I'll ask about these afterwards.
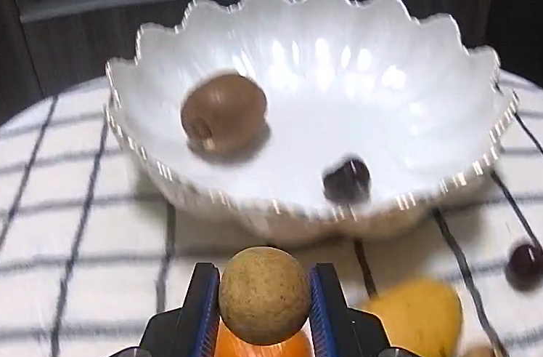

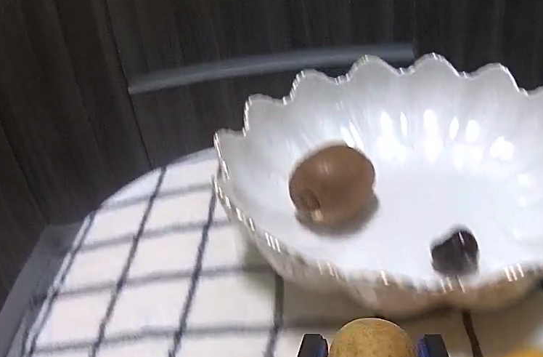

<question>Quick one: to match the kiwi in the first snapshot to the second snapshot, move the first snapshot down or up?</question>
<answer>down</answer>
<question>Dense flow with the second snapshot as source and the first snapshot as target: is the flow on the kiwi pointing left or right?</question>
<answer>left</answer>
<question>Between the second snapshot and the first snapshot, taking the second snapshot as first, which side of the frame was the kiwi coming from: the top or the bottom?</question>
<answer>the bottom</answer>
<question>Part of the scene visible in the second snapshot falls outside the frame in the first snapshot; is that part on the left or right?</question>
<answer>left</answer>
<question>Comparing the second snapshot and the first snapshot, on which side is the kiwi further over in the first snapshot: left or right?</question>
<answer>left</answer>
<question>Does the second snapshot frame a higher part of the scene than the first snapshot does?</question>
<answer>yes</answer>
